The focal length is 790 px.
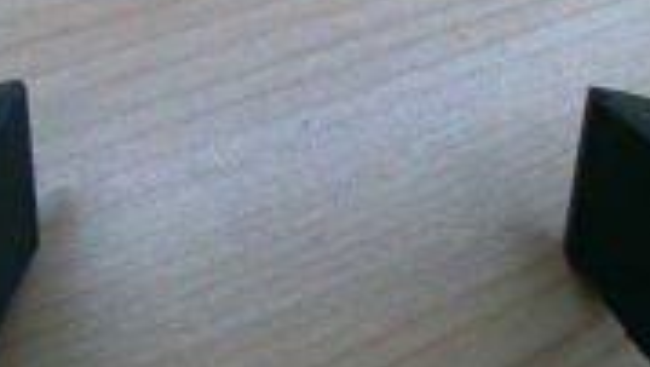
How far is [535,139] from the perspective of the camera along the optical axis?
11.6 centimetres

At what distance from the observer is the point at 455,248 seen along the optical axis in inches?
4.26

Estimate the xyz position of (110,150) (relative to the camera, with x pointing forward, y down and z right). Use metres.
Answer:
(0.107, -0.004, -0.030)

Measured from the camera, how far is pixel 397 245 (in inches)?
4.22

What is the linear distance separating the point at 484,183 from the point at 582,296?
0.73 inches

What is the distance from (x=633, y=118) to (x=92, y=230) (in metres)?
0.066

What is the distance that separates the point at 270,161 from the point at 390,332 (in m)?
0.027

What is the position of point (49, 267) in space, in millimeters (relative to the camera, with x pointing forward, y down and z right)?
(100, 11, -36)

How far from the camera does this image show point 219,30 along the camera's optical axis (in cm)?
11.7

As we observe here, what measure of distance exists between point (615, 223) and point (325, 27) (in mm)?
52

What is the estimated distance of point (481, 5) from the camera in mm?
124

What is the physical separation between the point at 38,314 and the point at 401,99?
2.28 inches

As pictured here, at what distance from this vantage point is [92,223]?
103mm

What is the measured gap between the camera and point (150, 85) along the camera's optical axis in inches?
4.40

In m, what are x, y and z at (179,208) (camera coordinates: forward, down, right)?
(0.105, 0.003, -0.020)

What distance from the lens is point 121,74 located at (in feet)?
0.367

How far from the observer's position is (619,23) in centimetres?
12.6

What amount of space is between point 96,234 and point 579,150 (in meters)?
0.060
